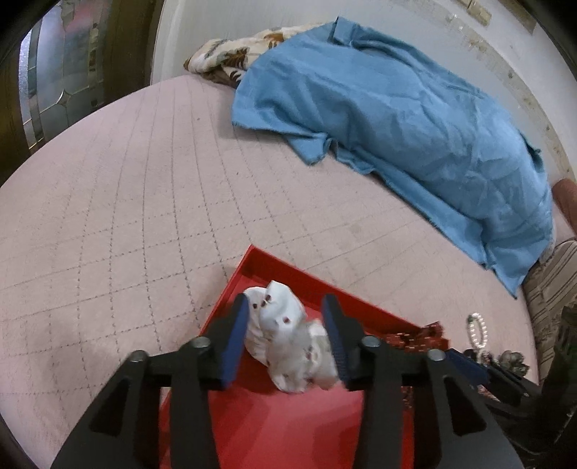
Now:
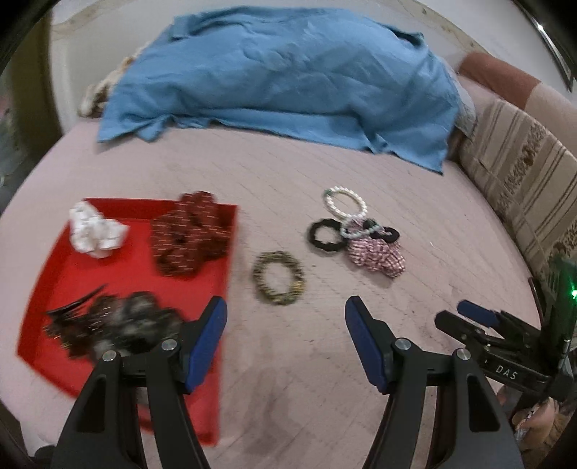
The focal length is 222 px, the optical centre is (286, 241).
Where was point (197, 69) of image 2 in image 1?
[380, 101]
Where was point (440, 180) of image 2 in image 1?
[514, 305]
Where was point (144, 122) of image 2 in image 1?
[299, 130]
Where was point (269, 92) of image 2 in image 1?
[439, 173]
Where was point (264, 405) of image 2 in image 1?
out of view
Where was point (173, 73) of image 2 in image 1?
[350, 89]
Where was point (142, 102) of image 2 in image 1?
[299, 100]
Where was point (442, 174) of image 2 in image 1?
[516, 299]
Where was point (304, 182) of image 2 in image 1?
[457, 300]
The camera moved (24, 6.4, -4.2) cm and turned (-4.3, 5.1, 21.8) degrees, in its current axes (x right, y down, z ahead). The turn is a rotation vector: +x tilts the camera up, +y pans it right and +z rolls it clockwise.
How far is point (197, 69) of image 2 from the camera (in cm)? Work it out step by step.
In image 1: (380, 101)
Lens distortion: too large to triangulate
Depth ≈ 36.3 cm
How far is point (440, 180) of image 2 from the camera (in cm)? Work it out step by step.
In image 1: (514, 305)
Lens distortion: too large to triangulate
Depth ≈ 45.4 cm
